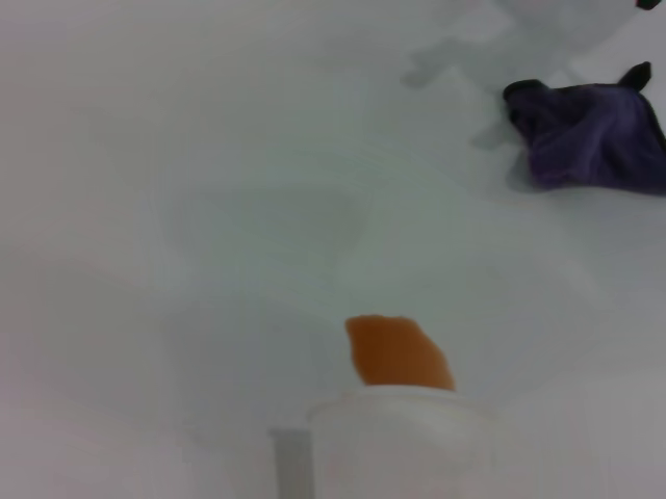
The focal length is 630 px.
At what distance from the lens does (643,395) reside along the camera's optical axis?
0.32 m

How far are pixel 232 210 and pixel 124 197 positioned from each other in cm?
5.8

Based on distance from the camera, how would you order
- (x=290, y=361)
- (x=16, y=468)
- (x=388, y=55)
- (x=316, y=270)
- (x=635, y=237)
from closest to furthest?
(x=16, y=468) < (x=290, y=361) < (x=316, y=270) < (x=635, y=237) < (x=388, y=55)

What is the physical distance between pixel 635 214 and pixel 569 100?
8.8cm

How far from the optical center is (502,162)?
41.2cm

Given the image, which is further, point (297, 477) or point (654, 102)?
point (654, 102)

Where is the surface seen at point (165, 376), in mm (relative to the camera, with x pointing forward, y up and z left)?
(288, -56, 72)

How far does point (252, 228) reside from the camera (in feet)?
1.14

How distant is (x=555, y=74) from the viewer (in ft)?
1.57

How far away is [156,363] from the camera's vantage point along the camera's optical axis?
0.29 meters

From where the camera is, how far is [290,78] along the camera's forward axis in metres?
0.43

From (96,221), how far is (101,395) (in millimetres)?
98

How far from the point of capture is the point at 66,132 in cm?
36.5

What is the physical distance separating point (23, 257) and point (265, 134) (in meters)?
0.15

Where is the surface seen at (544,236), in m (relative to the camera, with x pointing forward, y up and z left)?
(0.379, 0.010, -0.130)

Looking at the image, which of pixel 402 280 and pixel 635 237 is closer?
pixel 402 280

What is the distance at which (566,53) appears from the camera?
49.9 centimetres

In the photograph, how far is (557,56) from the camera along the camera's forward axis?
49.4cm

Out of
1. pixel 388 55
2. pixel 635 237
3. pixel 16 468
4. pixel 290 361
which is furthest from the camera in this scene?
pixel 388 55

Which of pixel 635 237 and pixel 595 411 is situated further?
pixel 635 237

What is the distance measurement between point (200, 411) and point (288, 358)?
48 mm

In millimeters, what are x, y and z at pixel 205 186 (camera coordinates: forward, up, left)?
(359, 38, 68)

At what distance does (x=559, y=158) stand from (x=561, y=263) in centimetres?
6.6
